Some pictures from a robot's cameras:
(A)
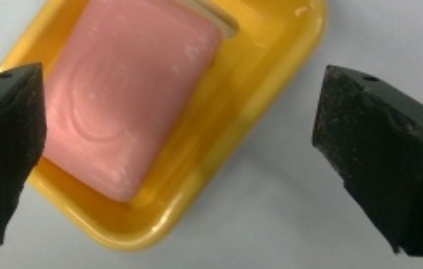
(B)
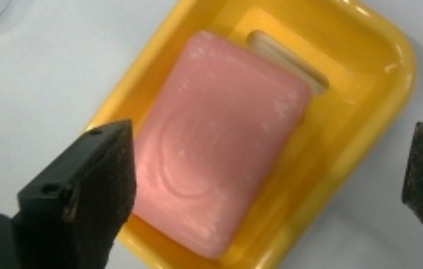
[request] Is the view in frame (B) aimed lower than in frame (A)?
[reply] no
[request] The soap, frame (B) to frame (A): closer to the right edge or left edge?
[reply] left edge
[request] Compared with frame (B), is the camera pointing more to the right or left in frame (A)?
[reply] right
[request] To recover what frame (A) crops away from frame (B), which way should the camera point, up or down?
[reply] up
